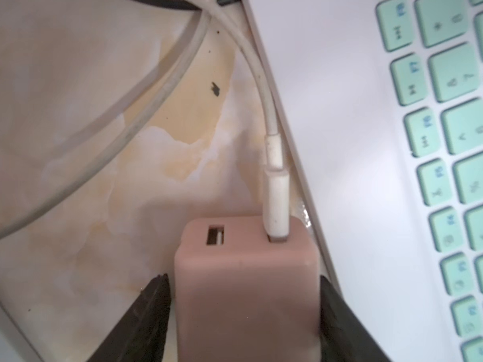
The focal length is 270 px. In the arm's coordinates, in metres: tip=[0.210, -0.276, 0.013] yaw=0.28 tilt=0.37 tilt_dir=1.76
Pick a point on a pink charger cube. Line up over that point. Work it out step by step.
Pink charger cube: at (246, 307)
Where the gripper would land: (235, 293)
Offset right in the image: about 0.002 m
Offset up in the image: about 0.012 m (as if seen from straight overhead; perspective puts the point's pixel below the landing spot)
Image right, in the arm's axes = (cos(yaw), sin(yaw)) = (cos(0.28), sin(0.28)) = (0.961, 0.276)
Image up, in the arm's axes = (-sin(yaw), cos(yaw)) = (-0.276, 0.961)
Move = offset right * image right + offset up * image up = 0.002 * (0.961, 0.276) + 0.012 * (-0.276, 0.961) = (-0.001, 0.012) m
Target = tip + move = (0.210, -0.276) + (-0.001, 0.012) = (0.209, -0.264) m
Distance to move = sqrt((-0.001)^2 + 0.012^2) = 0.012 m
Lined up to begin with (within 0.02 m)? 0.012 < 0.02, so yes
